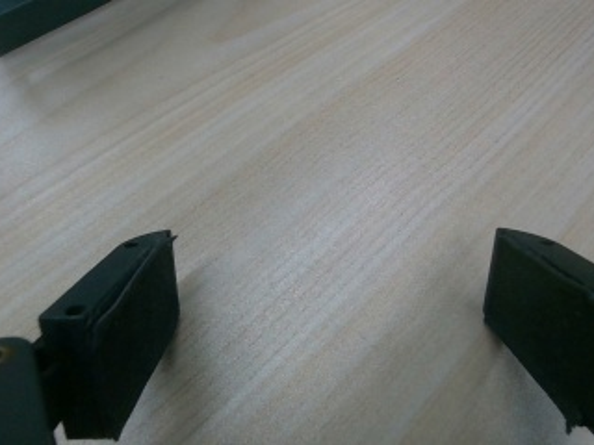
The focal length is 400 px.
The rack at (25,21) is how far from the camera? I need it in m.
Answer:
0.150 m
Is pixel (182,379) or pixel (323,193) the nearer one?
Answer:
Pixel (182,379)
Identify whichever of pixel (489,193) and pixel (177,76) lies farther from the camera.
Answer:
Pixel (177,76)
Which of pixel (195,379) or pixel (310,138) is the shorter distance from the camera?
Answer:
Pixel (195,379)
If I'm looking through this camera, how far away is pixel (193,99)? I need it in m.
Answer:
0.141 m
